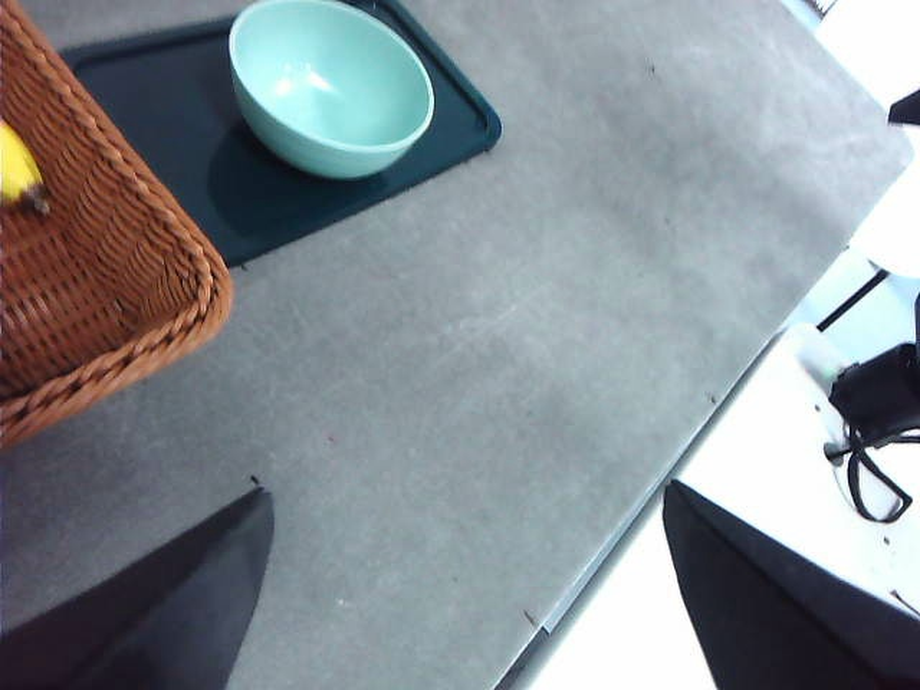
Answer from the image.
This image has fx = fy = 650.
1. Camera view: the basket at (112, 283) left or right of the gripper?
Left
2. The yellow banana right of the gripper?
No
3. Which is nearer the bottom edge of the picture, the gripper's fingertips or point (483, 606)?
Point (483, 606)
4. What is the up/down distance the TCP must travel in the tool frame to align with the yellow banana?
Up 1.4 inches
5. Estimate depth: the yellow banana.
11.5 inches
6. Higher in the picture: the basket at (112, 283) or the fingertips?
The basket at (112, 283)
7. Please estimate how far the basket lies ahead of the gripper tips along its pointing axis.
8.1 inches
